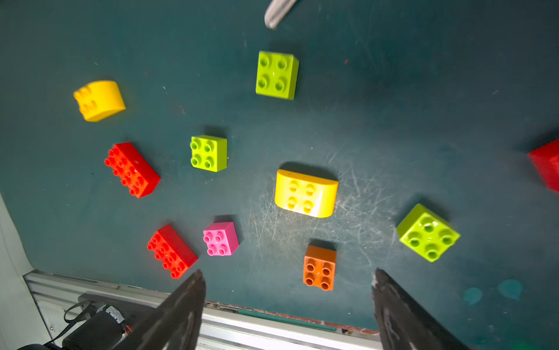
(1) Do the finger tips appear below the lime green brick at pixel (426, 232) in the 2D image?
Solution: yes
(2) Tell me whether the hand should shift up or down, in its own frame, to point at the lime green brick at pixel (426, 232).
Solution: down
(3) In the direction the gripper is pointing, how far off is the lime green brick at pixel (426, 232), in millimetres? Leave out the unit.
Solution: 61
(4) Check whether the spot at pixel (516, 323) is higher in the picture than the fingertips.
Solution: no
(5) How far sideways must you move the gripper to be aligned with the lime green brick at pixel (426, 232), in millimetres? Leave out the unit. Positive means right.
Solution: 115
